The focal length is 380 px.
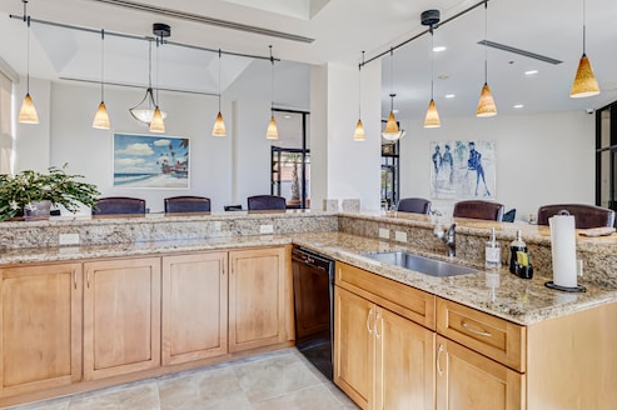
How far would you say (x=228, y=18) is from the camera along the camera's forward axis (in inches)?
122

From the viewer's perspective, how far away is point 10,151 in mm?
5727

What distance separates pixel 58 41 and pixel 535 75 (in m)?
6.75

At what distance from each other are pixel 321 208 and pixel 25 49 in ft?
13.8

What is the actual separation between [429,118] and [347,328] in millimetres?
2210

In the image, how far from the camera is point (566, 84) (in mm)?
5922

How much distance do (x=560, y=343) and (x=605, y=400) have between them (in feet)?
1.26

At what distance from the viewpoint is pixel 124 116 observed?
657cm

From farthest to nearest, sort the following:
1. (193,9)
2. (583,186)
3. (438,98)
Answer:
(583,186) > (438,98) > (193,9)

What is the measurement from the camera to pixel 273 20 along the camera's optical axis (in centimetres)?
316

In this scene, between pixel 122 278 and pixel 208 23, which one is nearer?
pixel 122 278

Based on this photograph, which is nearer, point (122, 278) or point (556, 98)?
point (122, 278)

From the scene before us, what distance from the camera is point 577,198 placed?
27.0ft

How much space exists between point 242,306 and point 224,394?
0.59 m

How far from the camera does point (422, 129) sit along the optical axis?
923cm

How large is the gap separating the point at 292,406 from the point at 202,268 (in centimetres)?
107

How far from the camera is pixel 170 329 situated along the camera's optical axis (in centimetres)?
263

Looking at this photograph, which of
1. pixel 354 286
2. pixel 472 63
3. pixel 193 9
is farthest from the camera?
pixel 472 63

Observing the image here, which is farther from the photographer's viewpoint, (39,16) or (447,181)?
(447,181)

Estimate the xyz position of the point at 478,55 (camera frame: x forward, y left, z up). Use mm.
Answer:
(4523, -2063, 1820)

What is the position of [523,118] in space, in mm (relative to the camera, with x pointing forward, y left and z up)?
(8559, -4894, 1992)

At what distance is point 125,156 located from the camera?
6.61 m

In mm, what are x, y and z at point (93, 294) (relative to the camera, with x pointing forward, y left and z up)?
(2405, 1356, -559)
